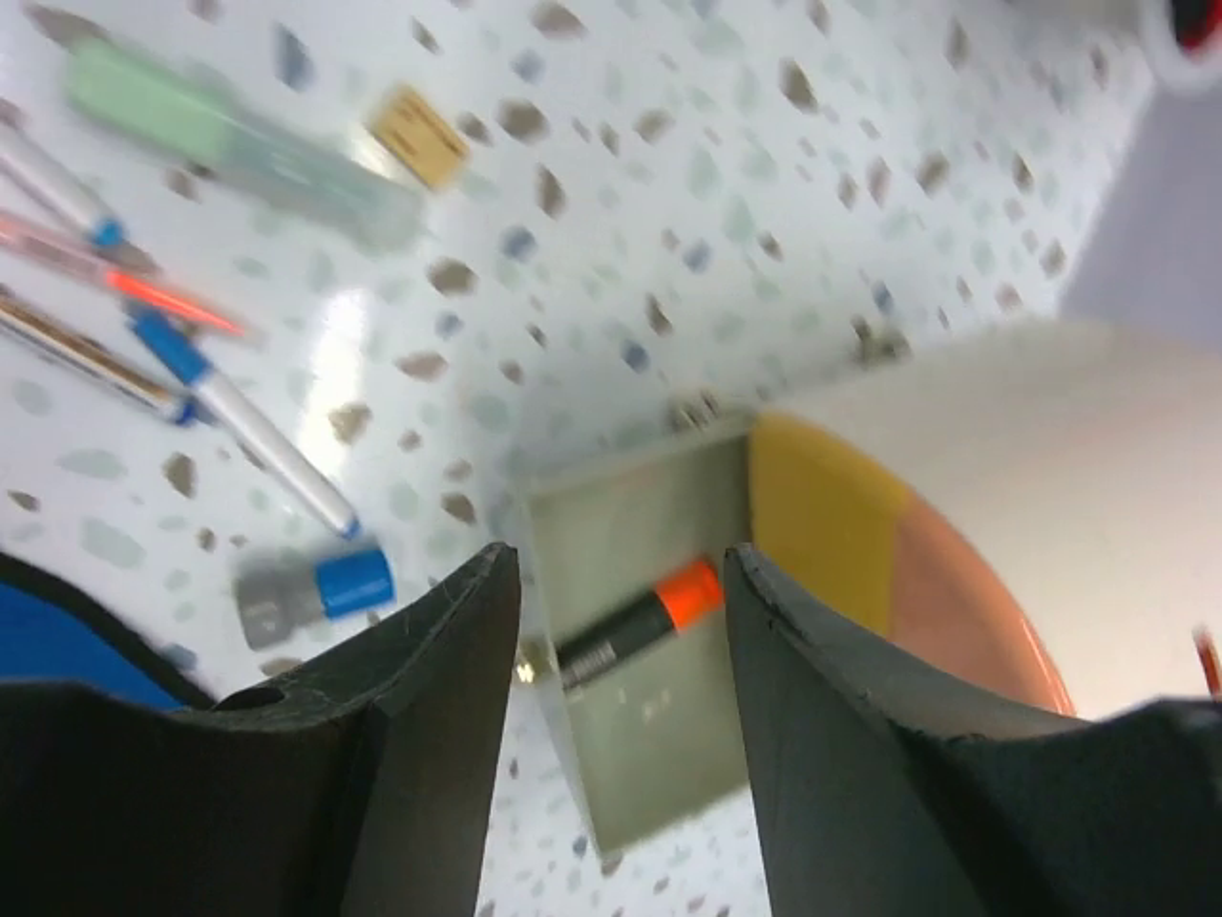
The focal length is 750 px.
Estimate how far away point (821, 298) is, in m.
0.410
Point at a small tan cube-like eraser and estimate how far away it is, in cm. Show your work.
Location: (409, 128)
Edge pixels: (398, 157), (439, 117)
Apparent size = √((439 - 398)² + (157 - 117)²) = 57 px
Physical size ≈ 2.2 cm
Distance = focal length · physical size / apparent size = 750 · 2.2 / 57 = 28.9 cm
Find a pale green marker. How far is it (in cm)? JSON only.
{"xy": [121, 86], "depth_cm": 24.3}
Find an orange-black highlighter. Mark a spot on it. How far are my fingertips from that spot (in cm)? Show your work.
Where the fingertips would meet: at (619, 560), depth ≈ 14.9 cm
Orange-black highlighter: at (690, 593), depth ≈ 40.4 cm
Ahead = object depth - fingertip depth = 40.4 - 14.9 = 25.5 cm
Right of the fingertips ≈ 3.6 cm
Down from the fingertips ≈ 4.8 cm
Straight-line distance = √(ahead² + right² + down²) = √(25.5² + 3.6² + 4.8²) = 26.2 cm
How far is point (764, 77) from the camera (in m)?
0.348
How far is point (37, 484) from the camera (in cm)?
28.6
